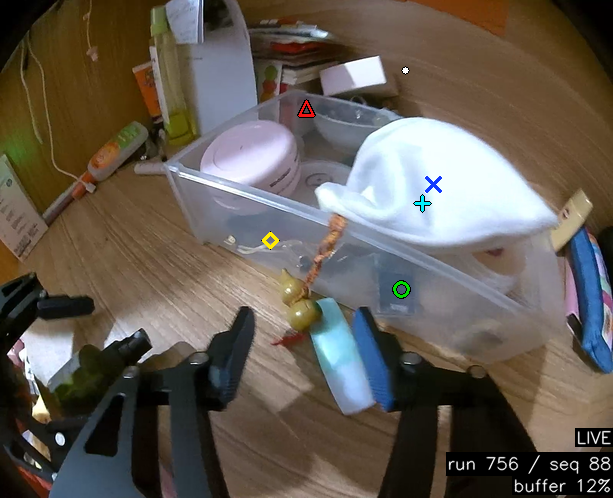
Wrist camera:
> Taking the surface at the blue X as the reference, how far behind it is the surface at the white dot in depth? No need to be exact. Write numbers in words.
thirteen centimetres
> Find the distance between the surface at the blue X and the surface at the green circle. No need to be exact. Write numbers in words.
five centimetres
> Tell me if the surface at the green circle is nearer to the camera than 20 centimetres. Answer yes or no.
yes
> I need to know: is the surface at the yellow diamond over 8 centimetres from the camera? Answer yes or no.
yes
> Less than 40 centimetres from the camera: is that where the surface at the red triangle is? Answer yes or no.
yes
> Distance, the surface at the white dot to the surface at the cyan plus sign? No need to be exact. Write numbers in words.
twenty-five centimetres
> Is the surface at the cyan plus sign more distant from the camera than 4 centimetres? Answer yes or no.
yes
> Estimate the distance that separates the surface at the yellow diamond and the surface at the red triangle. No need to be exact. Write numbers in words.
sixteen centimetres
